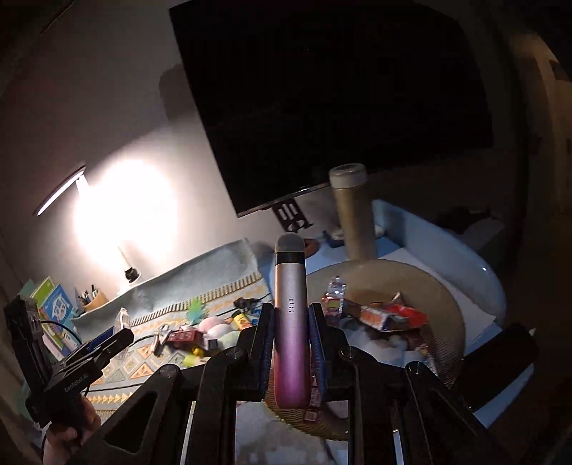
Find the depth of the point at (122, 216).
46.0 cm

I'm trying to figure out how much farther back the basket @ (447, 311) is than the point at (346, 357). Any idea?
14.9 cm

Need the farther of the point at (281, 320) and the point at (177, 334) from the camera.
The point at (177, 334)

